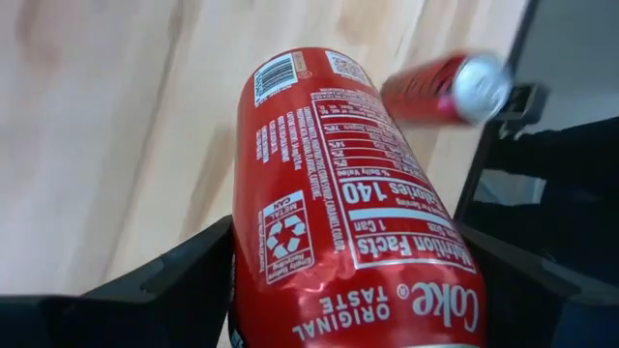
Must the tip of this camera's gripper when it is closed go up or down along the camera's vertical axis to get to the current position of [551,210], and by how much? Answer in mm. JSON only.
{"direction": "down", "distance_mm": 32}

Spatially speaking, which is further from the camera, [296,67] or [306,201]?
[296,67]

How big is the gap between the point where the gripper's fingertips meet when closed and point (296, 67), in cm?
6.2

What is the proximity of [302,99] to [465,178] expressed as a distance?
37.5cm

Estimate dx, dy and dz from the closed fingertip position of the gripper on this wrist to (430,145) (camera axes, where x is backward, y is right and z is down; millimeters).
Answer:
(-280, 138, -58)

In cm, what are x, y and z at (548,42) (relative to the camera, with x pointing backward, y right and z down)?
(-42.0, 32.1, -18.3)

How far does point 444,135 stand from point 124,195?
1.204 ft

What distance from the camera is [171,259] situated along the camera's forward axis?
0.073m

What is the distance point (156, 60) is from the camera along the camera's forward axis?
0.963ft

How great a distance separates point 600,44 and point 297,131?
0.584m

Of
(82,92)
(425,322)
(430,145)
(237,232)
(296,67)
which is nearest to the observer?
(425,322)

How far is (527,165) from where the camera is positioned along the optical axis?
447mm

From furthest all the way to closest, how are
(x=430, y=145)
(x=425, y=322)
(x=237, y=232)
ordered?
(x=430, y=145)
(x=237, y=232)
(x=425, y=322)

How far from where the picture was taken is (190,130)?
31.0cm

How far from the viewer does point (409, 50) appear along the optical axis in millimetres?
365

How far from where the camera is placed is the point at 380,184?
77mm

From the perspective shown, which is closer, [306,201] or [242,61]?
[306,201]

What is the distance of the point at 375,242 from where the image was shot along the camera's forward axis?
65 millimetres

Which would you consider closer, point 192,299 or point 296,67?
point 192,299

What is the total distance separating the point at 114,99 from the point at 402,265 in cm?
31.5

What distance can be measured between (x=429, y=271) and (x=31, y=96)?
1.149ft

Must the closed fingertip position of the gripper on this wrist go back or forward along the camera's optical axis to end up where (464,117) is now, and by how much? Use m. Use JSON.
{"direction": "forward", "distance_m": 0.151}

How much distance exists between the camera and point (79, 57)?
0.905ft

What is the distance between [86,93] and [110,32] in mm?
59

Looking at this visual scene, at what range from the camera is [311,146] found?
0.085 m

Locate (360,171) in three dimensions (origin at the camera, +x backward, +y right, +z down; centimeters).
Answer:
(-7.8, 1.2, -0.1)

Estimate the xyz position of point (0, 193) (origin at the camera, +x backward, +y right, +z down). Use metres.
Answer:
(-0.273, -0.274, 0.015)
